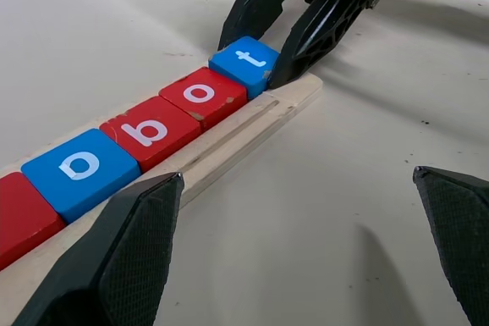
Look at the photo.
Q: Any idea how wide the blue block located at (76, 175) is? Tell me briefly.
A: Probably around 0.031 m.
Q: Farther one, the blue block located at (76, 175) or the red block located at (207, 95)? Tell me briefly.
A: That would be the red block.
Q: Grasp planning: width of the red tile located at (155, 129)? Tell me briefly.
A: About 0.030 m, judging by the image.
